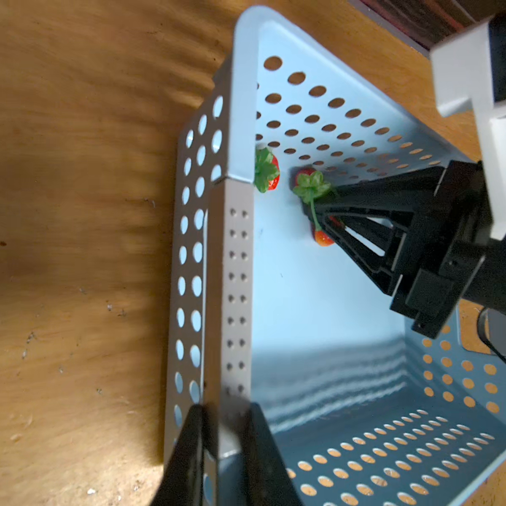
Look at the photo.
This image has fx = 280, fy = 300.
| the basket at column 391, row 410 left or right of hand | Right |
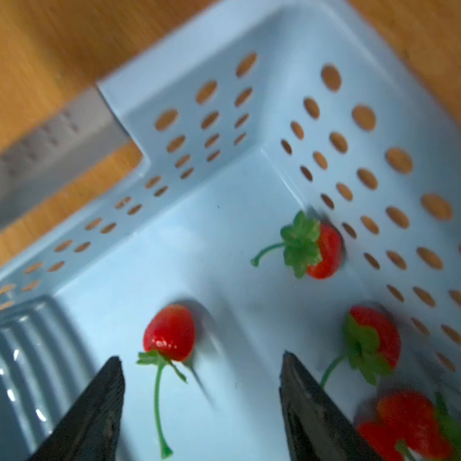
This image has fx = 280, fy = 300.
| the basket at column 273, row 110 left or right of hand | Right |
